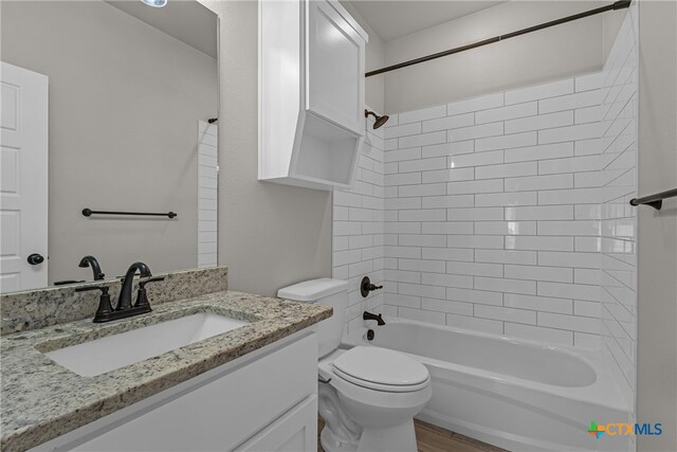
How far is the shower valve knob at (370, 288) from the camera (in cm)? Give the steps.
Edges: (360, 286), (383, 286)
Physical size ≈ 17.6 cm
Size in pixels = 383 - 360 = 23 px
Focal length ≈ 330 px
Depth = focal length × physical size / size in pixels = 330 × 17.6 / 23 = 252.5 cm
